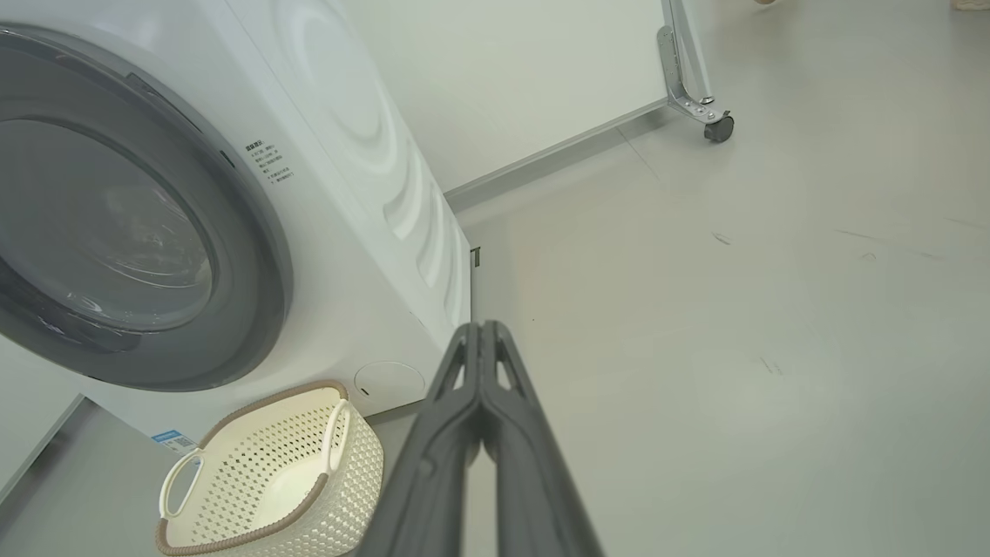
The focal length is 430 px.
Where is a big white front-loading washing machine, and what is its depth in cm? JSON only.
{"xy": [177, 253], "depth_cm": 54.7}
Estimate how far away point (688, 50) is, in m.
0.98
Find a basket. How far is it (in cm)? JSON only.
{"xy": [308, 508], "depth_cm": 46.8}
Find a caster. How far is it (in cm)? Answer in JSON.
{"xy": [719, 129], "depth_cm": 91.1}
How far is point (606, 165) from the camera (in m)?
1.06
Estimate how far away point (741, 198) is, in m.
0.76
